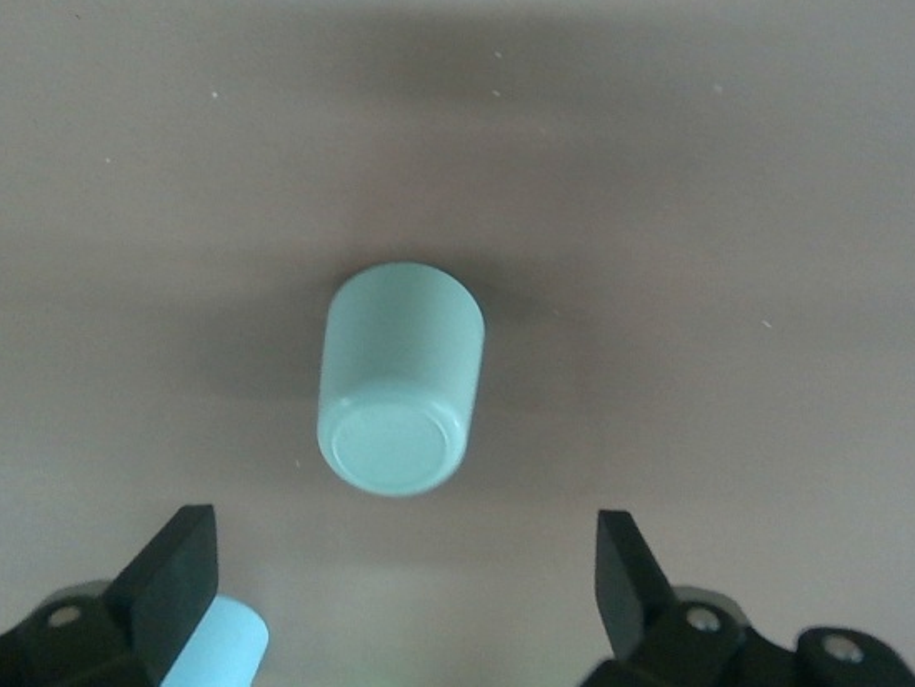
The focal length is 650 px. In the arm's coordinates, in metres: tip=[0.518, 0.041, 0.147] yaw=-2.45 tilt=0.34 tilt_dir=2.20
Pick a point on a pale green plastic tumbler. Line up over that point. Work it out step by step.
Pale green plastic tumbler: pixel (405, 327)
Going straight down, the gripper lands at: (433, 295)
Offset right in the picture ≈ -0.011 m
Offset up in the picture ≈ -0.004 m
Picture right, in the arm's axes = (cos(yaw), sin(yaw)) = (cos(-2.45), sin(-2.45)) = (-0.770, -0.638)
Picture up, in the arm's axes = (-sin(yaw), cos(yaw)) = (0.638, -0.770)
Move = offset right × picture right + offset up × picture up = -0.011 × (-0.770, -0.638) + (-0.004) × (0.638, -0.770) = (0.006, 0.010) m
Target = tip + move = (0.518, 0.041) + (0.006, 0.010) = (0.524, 0.051) m
Length of the move = √(0.006² + 0.010²) = 0.012 m
Lined up before moving (within 0.02 m)? 0.012 < 0.02, so yes
